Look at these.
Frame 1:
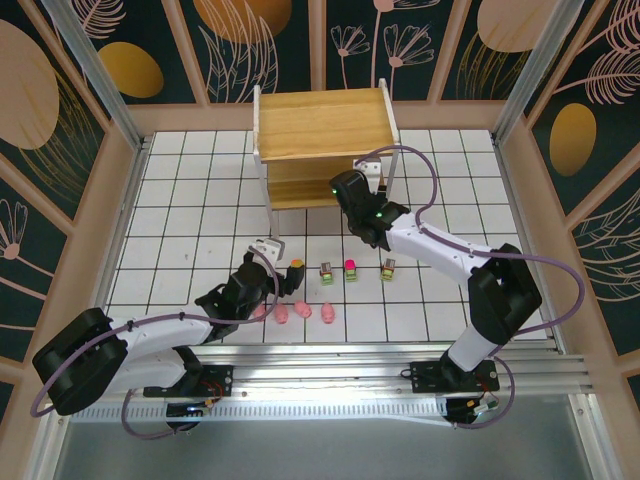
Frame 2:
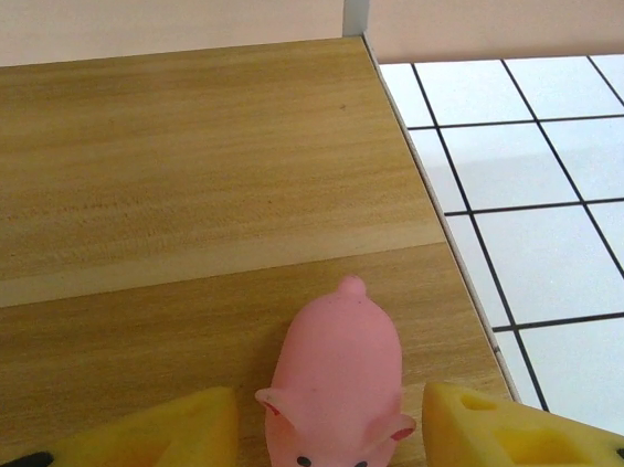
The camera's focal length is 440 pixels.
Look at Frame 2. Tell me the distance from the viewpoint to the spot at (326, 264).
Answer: 13.6 centimetres from the camera.
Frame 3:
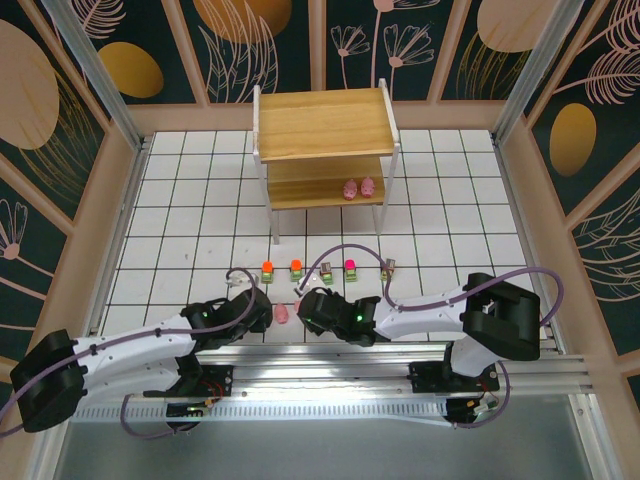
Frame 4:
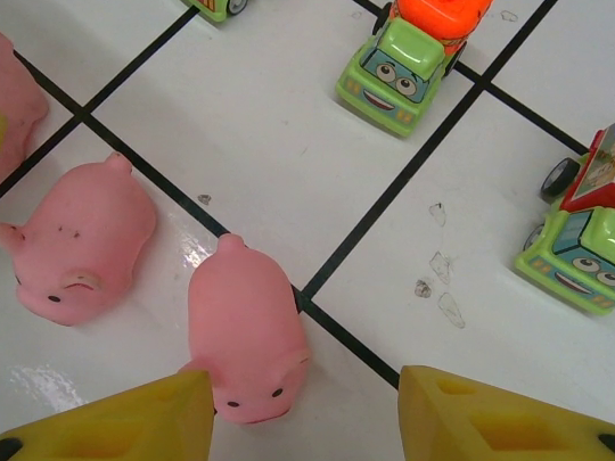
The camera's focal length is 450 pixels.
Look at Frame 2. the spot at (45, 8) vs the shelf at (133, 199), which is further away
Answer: The spot at (45, 8), it's more distant.
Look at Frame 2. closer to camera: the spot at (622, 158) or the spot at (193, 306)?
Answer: The spot at (193, 306) is closer.
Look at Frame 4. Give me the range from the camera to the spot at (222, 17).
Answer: The camera is 15.8 centimetres from the spot at (222, 17).
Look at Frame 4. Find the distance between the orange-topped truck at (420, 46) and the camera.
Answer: That's 12.9 centimetres.
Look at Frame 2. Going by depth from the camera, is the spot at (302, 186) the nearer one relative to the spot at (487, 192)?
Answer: yes
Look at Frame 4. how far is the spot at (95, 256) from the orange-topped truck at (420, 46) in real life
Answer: About 10.8 centimetres, straight-line.
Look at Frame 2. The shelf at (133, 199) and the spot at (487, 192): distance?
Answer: It's about 30.1 centimetres.
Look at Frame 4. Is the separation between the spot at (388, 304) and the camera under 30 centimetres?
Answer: yes
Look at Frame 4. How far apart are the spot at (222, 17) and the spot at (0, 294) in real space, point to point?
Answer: Roughly 11.8 centimetres.
